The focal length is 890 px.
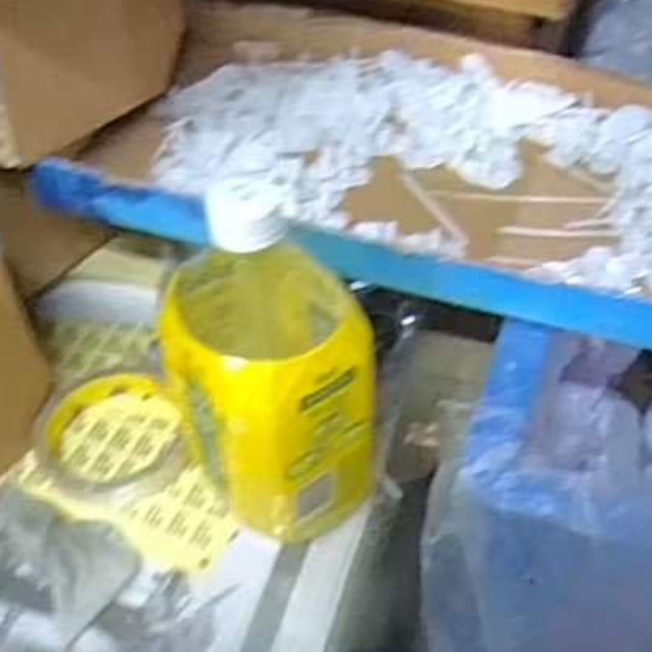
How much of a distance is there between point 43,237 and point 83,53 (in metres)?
0.156

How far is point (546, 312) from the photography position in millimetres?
438

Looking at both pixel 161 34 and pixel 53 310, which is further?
pixel 53 310

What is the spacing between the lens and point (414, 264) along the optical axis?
1.456 feet

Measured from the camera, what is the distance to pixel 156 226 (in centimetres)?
48.9

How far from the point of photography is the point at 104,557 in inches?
18.68

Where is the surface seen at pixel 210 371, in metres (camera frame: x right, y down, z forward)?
(-0.051, 0.020, 0.397)

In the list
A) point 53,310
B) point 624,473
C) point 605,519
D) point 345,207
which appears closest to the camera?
point 605,519

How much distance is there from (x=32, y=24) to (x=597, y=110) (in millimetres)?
329

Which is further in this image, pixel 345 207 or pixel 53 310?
pixel 53 310

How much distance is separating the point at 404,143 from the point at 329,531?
0.234m

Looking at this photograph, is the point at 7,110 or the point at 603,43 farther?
the point at 603,43

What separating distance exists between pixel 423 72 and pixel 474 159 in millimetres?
85

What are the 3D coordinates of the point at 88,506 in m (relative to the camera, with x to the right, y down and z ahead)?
(-0.132, 0.100, 0.499)

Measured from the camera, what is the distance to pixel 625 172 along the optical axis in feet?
1.711

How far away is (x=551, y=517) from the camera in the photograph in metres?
0.371

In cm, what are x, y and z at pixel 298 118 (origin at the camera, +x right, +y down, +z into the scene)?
(-1.6, -12.5, 54.5)

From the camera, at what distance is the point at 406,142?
53.9cm

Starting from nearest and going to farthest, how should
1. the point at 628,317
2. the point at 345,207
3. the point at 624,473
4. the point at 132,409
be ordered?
1. the point at 628,317
2. the point at 345,207
3. the point at 132,409
4. the point at 624,473

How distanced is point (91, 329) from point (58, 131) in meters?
0.149

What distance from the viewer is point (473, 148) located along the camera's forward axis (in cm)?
52.1

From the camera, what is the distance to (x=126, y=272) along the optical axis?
2.013 feet

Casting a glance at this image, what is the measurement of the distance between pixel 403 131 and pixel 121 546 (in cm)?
29.2
